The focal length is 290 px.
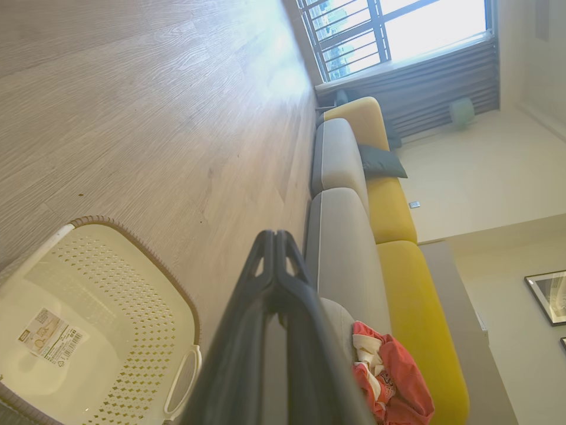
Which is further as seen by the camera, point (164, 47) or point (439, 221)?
point (439, 221)

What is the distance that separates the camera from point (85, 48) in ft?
1.989

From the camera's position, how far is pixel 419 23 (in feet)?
11.841

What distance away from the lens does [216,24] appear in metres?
1.281

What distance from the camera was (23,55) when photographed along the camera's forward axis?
482mm

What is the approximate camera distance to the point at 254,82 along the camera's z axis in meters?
1.580

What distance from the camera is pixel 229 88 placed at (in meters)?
1.252

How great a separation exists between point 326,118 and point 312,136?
0.465 m

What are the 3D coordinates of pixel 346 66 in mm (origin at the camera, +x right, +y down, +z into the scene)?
(844, -1957, 3780)

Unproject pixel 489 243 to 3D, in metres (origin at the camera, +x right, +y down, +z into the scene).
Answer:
(1.794, 0.269, 2.478)

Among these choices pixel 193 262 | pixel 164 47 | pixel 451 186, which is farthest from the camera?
pixel 451 186

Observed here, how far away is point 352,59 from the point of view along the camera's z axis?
374.5cm

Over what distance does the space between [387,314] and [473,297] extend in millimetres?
1314

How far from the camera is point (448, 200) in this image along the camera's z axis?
276.4cm

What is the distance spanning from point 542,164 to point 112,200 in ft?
11.966

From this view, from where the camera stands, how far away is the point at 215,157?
1.011 m

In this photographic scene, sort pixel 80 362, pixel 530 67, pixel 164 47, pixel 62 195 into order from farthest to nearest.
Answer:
pixel 530 67 > pixel 164 47 > pixel 62 195 > pixel 80 362

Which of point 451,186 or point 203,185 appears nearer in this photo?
point 203,185

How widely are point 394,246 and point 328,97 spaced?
2274 mm

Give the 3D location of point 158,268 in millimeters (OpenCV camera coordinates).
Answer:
(-206, 92, 471)

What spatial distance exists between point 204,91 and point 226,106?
0.494ft

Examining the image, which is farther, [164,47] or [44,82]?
[164,47]

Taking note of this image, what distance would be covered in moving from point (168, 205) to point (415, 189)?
2.866 m
